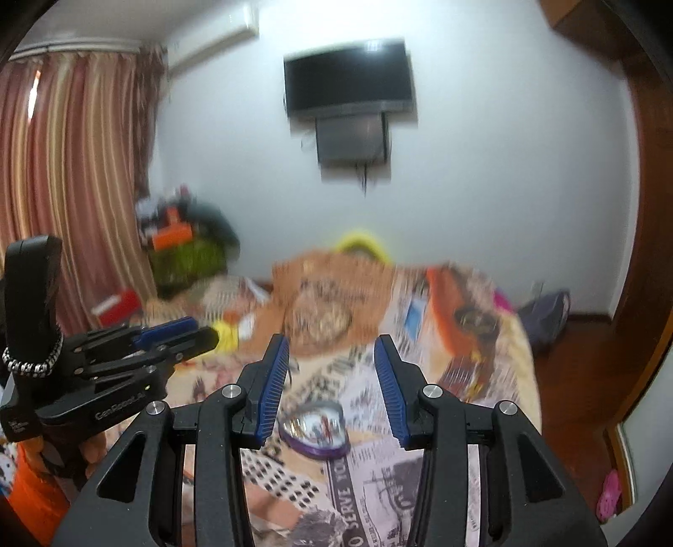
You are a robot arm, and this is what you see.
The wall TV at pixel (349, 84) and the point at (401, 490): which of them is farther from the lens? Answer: Looks like the wall TV at pixel (349, 84).
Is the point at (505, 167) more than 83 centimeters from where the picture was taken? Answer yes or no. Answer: Yes
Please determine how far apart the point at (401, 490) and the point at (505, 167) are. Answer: roughly 153.6 centimeters
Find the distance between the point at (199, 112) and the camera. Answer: The depth is 151.7 centimeters.
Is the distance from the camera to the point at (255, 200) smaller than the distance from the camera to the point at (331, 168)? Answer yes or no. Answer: No
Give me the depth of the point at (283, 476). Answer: 26.4 centimeters, roughly.
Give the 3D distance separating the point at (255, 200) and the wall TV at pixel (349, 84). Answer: About 98.2 centimeters apart.
